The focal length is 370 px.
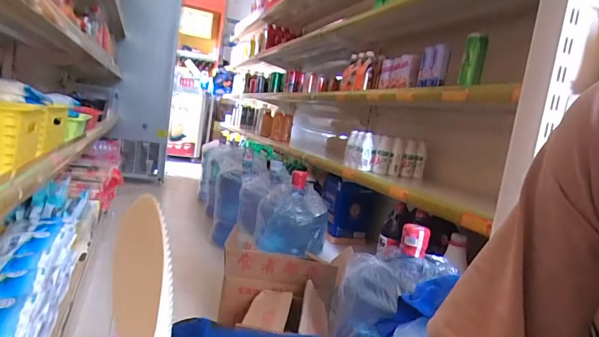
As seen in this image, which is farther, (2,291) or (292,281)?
(292,281)

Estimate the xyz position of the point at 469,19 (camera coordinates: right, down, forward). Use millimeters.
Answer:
(523, -460, 1136)

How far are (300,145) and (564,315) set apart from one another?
268.1cm

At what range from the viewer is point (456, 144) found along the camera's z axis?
1.509 metres

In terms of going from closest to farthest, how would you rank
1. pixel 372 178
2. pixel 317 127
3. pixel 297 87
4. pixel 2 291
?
pixel 2 291 < pixel 372 178 < pixel 297 87 < pixel 317 127

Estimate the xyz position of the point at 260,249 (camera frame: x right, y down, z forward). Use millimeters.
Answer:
(-150, 315, 1436)

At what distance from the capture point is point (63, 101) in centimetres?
100.4

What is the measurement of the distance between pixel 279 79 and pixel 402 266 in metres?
2.095

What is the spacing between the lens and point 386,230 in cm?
119.8

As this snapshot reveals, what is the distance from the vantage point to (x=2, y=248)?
834 mm

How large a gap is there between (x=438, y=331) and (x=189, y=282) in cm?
126.1

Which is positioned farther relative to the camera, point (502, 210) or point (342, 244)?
point (342, 244)

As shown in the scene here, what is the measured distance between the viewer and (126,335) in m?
0.161

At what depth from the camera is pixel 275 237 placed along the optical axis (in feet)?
4.580

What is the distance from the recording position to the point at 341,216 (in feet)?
5.751

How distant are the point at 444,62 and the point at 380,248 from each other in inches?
24.25

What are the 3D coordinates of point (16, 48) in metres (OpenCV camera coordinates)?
(-1.268, -0.537, 1.654)

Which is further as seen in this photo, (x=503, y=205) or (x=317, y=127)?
(x=317, y=127)

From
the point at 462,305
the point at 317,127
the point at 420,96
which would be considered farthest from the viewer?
the point at 317,127

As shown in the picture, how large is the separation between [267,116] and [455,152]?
1711 mm

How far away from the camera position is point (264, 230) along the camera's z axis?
141.7 centimetres

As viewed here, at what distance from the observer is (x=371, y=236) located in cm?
182.4

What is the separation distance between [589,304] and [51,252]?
0.951 metres
